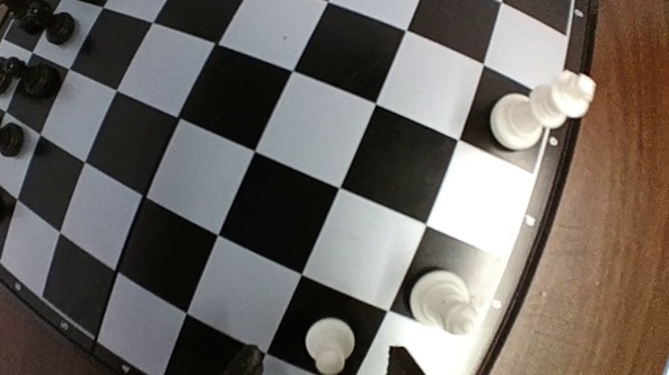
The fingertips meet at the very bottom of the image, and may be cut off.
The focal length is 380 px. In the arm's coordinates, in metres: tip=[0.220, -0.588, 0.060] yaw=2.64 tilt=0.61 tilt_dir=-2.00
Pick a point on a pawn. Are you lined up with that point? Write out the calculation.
Pawn: pixel (332, 344)
Spot straight below the gripper: (329, 341)
Offset right in the image ≈ 0.001 m
Offset up in the image ≈ -0.002 m
Image right, in the arm's axes = (cos(yaw), sin(yaw)) = (cos(2.64), sin(2.64)) = (-0.877, 0.481)
Image up, in the arm's axes = (-sin(yaw), cos(yaw)) = (-0.481, -0.877)
Move = offset right × image right + offset up × image up = 0.001 × (-0.877, 0.481) + (-0.002) × (-0.481, -0.877) = (0.000, 0.002) m
Goal = tip + move = (0.220, -0.588) + (0.000, 0.002) = (0.220, -0.586) m
Length of the move = √(0.000² + 0.002²) = 0.002 m
Lined up (within 0.02 m)? 0.002 < 0.02, so yes
